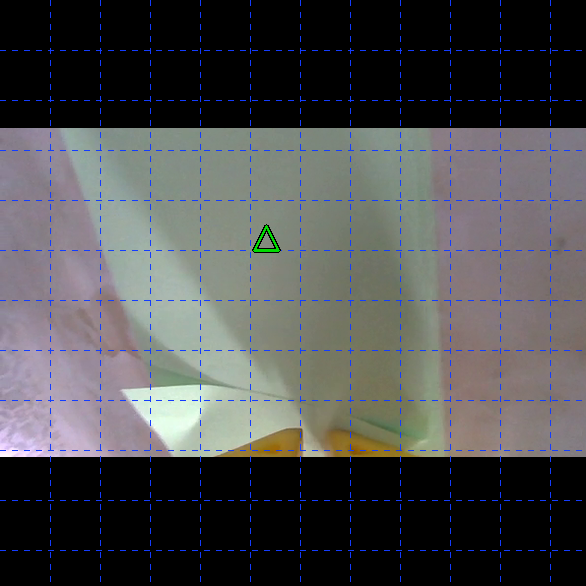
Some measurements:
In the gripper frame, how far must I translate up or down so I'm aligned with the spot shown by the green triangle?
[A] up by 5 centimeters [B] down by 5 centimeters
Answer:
[A]
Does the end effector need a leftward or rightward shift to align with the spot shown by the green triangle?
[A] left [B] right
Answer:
[A]
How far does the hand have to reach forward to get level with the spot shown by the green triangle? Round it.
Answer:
1 centimeter
